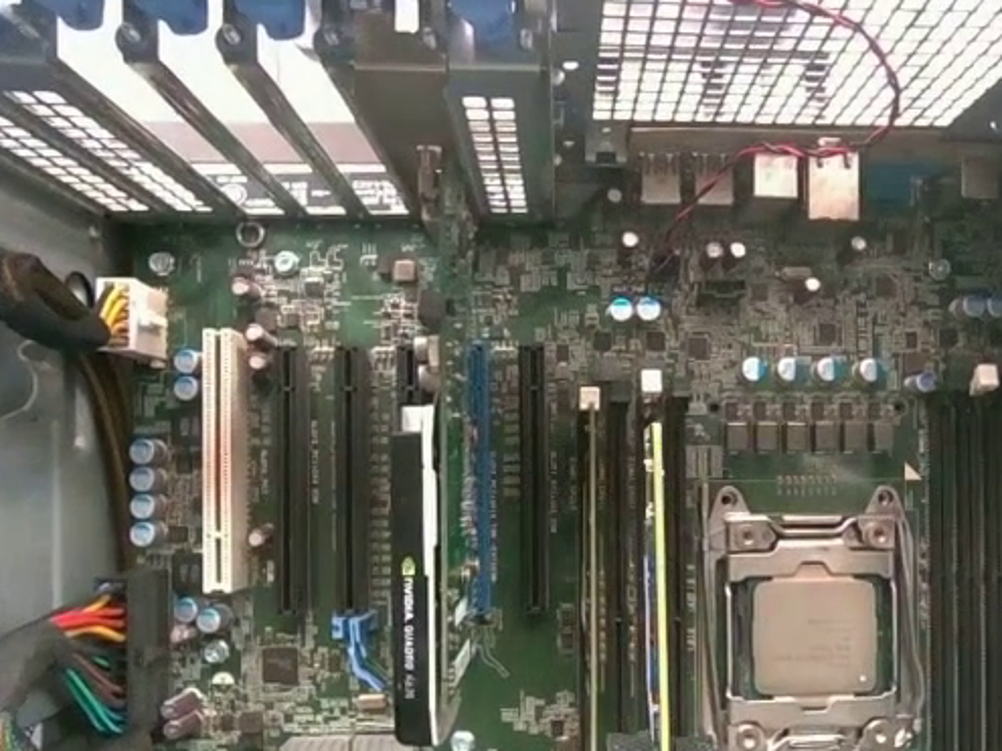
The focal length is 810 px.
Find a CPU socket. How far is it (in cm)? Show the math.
Pixel: (814, 646)
Edges: (700, 633), (917, 627)
Size in the image = sqrt((917 - 700)^2 + (633 - 627)^2) = 217 px
Real size ≈ 7.6 cm
Distance = focal length * real size / size in the image = 810 * 7.6 / 217 = 28.4 cm
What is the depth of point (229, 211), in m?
0.262
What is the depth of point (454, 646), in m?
0.215
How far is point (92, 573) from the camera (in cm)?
25.5
